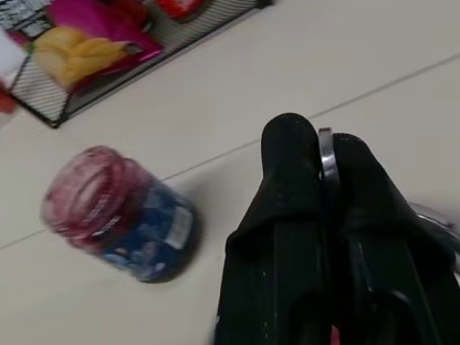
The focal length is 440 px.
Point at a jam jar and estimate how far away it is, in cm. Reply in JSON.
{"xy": [112, 209], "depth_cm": 23.4}
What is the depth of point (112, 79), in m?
0.497
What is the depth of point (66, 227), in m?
0.231
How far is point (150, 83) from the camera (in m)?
0.445
